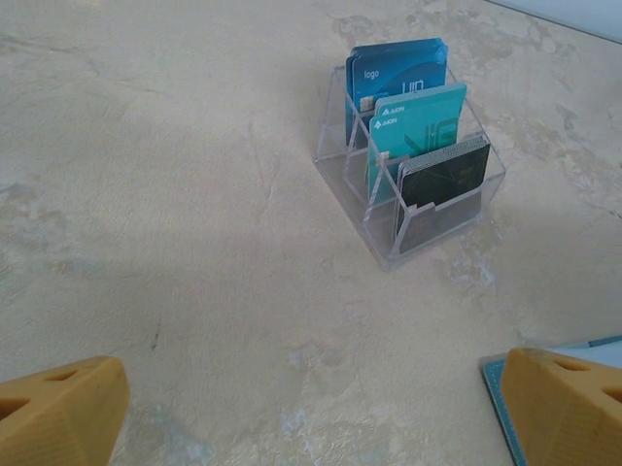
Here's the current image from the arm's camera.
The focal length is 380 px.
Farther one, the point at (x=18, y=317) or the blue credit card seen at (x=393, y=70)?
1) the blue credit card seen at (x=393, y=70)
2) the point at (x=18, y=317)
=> 1) the blue credit card seen at (x=393, y=70)
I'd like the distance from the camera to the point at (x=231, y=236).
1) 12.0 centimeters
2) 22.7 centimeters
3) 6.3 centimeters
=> 2) 22.7 centimeters
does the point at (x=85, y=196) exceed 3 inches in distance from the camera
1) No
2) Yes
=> 2) Yes
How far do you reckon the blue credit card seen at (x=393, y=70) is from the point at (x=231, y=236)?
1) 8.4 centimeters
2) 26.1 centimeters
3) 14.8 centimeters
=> 3) 14.8 centimeters
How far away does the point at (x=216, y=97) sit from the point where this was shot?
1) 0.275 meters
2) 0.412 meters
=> 1) 0.275 meters
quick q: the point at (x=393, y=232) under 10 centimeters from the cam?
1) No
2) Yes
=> 1) No
